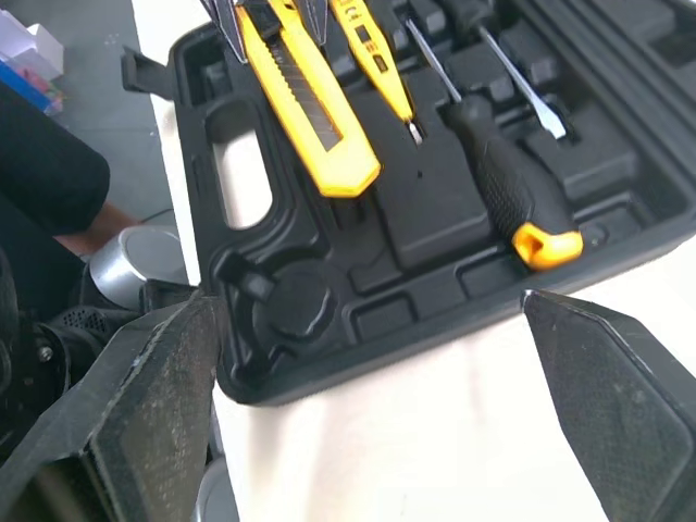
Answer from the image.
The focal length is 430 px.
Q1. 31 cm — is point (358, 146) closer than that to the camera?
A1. Yep.

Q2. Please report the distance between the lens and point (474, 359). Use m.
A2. The depth is 0.160 m.

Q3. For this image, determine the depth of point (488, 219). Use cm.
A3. Close to 16.9 cm.

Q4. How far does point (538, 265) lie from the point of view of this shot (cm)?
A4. It's about 15.8 cm away.

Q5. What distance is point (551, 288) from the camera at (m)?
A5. 0.152 m or so.

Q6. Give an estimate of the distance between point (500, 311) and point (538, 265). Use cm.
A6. Around 2.3 cm.

